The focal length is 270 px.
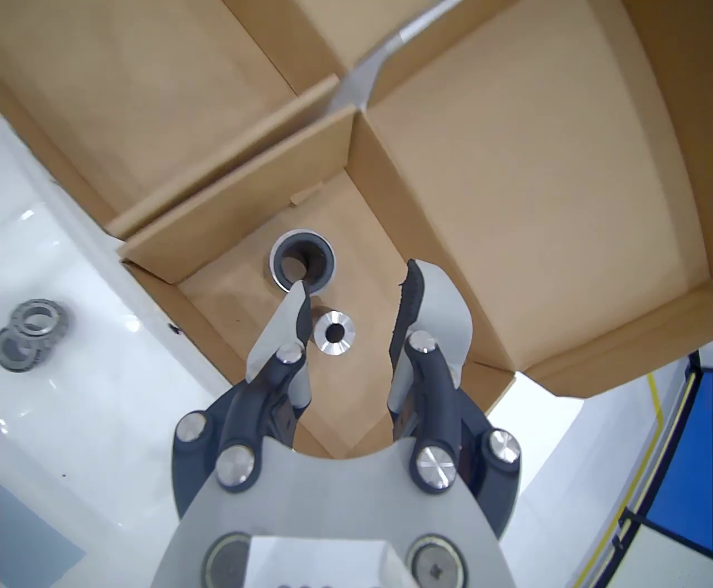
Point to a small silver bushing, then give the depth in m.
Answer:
(333, 333), 0.233 m

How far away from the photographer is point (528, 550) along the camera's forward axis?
3.671ft

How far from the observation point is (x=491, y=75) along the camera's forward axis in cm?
18.9

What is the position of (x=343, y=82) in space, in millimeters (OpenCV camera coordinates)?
(-3, -164, 211)

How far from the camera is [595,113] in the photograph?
184 mm

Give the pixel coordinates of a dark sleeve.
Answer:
(304, 263)

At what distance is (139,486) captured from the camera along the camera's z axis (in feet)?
0.741

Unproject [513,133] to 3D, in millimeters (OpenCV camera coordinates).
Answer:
(131, -119, 201)

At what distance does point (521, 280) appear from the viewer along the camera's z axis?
241 mm

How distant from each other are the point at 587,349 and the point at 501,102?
246mm

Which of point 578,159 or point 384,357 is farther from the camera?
point 384,357

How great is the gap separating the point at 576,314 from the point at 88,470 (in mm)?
469

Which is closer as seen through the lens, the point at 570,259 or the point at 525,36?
the point at 525,36

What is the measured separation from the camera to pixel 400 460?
59 millimetres

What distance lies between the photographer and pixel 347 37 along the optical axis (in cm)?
20.3

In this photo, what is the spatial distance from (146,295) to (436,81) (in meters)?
0.252

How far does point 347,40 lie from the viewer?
20.3 cm

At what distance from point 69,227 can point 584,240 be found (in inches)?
14.44

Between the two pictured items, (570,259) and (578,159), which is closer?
(578,159)
